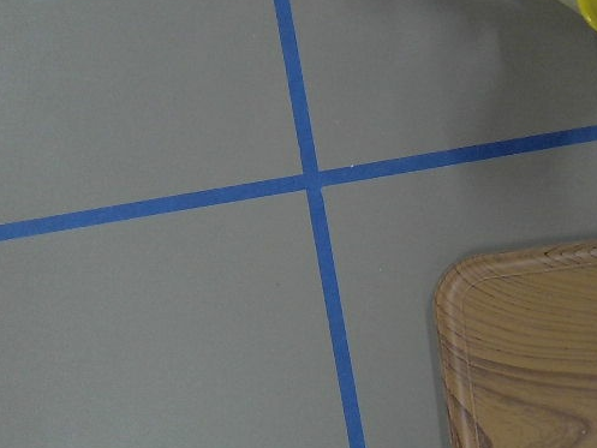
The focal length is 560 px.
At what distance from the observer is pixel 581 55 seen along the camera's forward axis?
358 millimetres

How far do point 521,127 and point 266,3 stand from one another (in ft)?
0.600

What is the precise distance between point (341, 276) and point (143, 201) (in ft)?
0.442

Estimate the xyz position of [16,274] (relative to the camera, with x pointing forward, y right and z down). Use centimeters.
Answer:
(35.7, -17.7, 3.2)

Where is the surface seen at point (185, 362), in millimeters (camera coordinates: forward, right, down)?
(357, -72, 88)

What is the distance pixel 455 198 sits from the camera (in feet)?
1.174

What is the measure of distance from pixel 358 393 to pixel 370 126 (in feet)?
0.566

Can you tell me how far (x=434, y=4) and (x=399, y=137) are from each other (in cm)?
8.8

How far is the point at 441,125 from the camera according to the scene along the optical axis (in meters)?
0.358

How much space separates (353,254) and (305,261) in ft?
0.103

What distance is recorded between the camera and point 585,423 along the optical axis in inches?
13.53

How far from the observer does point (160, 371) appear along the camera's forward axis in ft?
1.173

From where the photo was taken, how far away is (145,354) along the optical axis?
357 millimetres

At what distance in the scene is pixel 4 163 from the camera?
0.357 metres

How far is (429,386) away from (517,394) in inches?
2.14

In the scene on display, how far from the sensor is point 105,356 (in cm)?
35.7

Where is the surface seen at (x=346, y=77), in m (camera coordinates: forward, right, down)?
(0.358, 0.031, -0.094)

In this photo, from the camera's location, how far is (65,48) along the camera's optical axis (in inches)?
14.09
